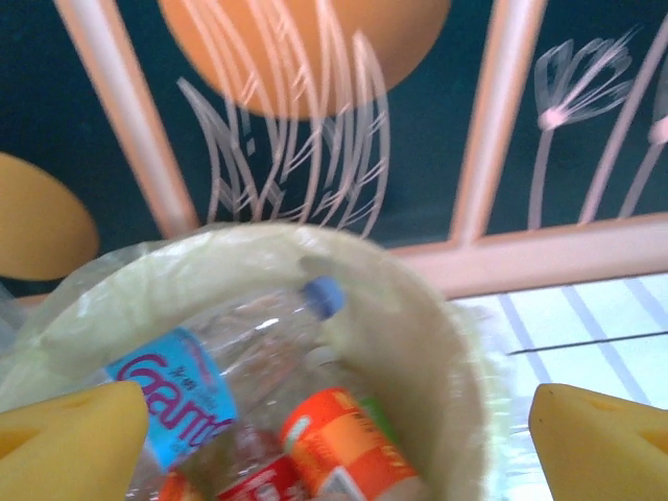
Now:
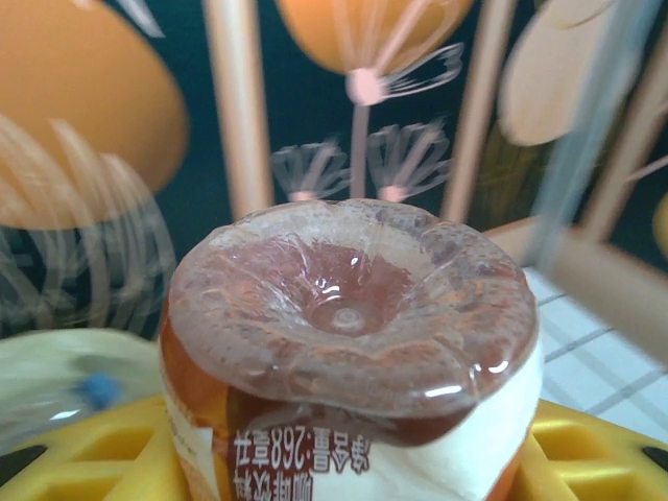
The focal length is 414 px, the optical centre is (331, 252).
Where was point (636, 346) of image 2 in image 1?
out of view
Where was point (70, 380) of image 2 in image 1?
[300, 279]
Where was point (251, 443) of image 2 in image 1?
moved
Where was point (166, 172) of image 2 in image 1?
[411, 64]
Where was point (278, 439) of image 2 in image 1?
moved
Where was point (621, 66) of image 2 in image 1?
out of view
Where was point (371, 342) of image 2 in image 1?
out of view
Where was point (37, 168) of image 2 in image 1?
[284, 44]
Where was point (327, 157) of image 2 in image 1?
[605, 61]
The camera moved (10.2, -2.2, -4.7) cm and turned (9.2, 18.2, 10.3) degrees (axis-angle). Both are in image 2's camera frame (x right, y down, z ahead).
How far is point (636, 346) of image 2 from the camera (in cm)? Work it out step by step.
Same point in image 1: out of view, so can't triangulate
Depth by eye ~ 71.5 cm
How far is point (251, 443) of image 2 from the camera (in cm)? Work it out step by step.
Same point in image 1: it moved, so can't triangulate
Depth by eye ~ 5.3 cm
